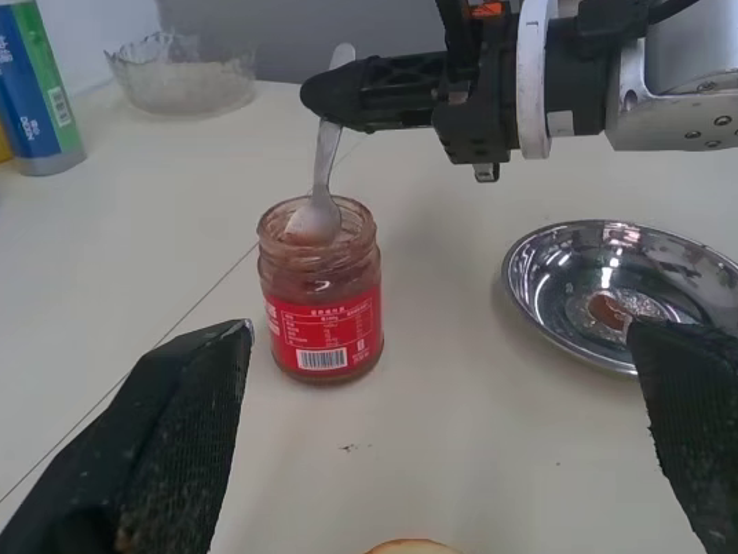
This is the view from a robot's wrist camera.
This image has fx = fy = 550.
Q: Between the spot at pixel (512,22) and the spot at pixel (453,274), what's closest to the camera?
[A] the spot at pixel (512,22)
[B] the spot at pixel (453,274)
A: A
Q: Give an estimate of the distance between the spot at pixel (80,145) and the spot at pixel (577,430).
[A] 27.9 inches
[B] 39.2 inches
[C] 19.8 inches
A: C
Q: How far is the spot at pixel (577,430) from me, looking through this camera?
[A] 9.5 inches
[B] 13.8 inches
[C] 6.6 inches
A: A
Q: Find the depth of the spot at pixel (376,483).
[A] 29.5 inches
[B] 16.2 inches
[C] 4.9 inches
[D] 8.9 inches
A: D
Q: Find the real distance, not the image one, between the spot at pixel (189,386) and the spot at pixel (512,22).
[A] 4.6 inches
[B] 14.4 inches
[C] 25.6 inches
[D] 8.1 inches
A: D
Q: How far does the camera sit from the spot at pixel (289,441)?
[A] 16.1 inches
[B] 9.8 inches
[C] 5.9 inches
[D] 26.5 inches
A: B
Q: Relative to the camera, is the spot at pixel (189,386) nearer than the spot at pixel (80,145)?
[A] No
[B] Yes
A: B
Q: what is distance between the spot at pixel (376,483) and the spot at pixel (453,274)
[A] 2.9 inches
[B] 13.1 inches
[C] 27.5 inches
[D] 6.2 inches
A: D
